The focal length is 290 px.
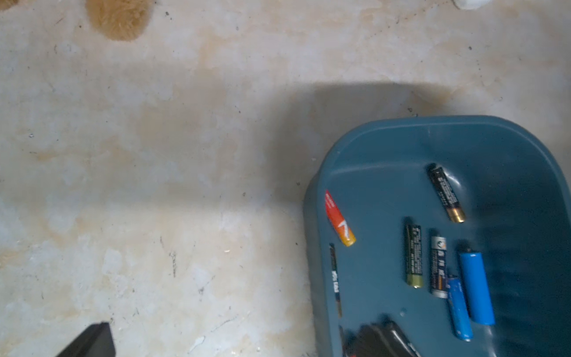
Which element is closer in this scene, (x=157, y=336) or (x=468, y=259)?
(x=157, y=336)

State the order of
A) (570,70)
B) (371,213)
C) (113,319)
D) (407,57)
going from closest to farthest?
(113,319), (371,213), (407,57), (570,70)

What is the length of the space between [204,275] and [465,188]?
22.1cm

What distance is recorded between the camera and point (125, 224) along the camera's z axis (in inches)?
8.07

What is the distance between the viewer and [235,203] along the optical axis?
0.743ft

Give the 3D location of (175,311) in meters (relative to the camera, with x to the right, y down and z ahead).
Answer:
(-0.080, 0.090, 0.204)

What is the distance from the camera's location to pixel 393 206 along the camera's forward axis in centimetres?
25.3

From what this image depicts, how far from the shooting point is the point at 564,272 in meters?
0.213

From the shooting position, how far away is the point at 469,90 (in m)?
0.294

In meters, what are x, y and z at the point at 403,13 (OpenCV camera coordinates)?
(0.108, -0.146, 0.294)

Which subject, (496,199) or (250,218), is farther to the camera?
(496,199)

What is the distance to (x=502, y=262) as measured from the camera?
9.80 inches

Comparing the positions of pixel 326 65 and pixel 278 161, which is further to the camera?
pixel 326 65

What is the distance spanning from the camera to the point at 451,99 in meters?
0.288

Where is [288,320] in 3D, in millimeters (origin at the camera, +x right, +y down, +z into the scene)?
(0, 98, 222)

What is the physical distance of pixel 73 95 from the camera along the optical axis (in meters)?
0.211

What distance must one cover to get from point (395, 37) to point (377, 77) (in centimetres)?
4.5

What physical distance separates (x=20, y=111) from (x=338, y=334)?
0.265 metres

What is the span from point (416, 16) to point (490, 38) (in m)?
0.074

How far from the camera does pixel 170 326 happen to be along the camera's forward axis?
7.96 inches

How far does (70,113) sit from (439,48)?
32.8 cm

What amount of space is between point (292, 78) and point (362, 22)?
89mm

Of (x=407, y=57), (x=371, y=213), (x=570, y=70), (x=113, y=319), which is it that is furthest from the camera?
(x=570, y=70)
